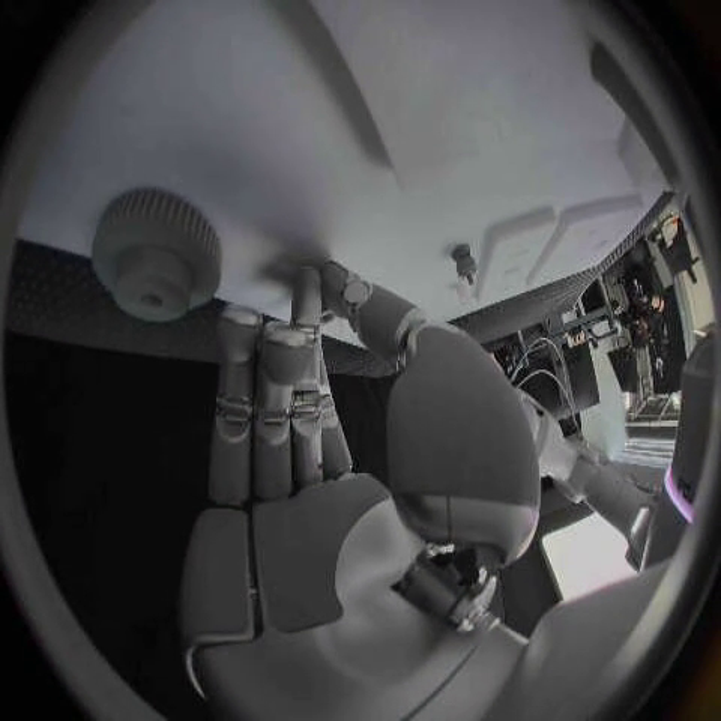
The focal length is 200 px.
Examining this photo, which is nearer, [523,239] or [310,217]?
[310,217]

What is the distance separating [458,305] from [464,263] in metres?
0.119

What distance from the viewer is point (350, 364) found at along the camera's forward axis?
0.404m

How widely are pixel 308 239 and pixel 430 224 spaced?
65mm

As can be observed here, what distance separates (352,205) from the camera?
0.256ft

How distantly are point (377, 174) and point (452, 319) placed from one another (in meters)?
0.238

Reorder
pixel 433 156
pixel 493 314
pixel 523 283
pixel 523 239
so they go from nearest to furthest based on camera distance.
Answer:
pixel 433 156, pixel 523 239, pixel 523 283, pixel 493 314

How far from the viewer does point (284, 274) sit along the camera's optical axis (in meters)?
0.109

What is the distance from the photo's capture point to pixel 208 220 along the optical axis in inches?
2.43

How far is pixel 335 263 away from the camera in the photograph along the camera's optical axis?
0.107m

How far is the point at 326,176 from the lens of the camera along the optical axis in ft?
0.208

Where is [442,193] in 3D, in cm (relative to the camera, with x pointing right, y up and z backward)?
(4.1, 6.2, -7.7)

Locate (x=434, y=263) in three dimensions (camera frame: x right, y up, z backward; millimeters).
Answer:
(58, 55, -132)

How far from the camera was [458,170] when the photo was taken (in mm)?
64

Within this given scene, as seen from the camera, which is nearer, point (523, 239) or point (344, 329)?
point (523, 239)

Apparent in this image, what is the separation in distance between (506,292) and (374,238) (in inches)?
7.62

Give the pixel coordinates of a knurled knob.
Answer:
[156, 250]

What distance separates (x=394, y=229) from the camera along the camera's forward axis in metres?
0.096
